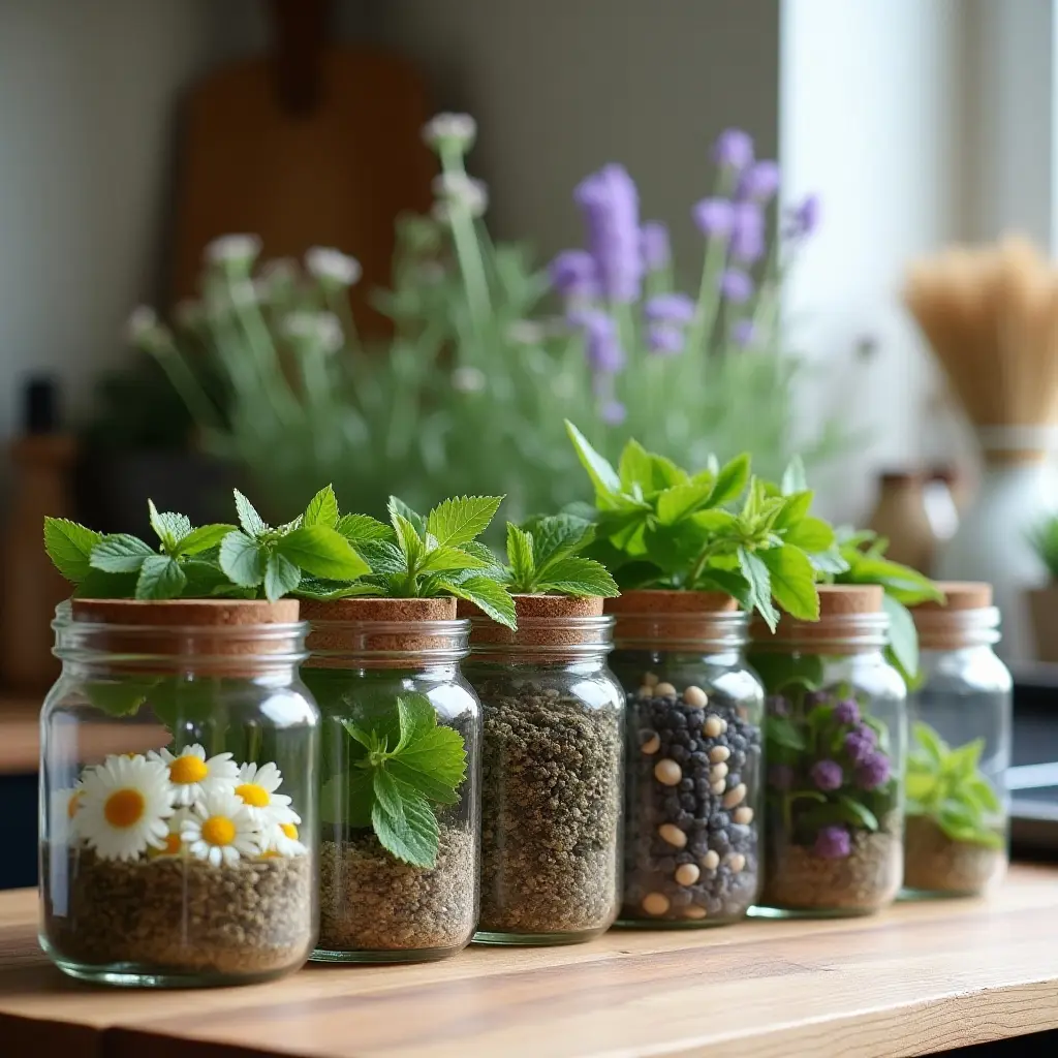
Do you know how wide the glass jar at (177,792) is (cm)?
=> About 7.9 cm, judging by the image.
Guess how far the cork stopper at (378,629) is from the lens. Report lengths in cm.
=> 85.2 cm or so.
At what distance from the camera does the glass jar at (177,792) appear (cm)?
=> That's 80.6 cm.
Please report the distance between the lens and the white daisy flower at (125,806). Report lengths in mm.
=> Around 804 mm.
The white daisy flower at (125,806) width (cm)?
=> It's about 3.1 cm across.
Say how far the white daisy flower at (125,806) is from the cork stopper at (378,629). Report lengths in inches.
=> That's roughly 3.9 in.
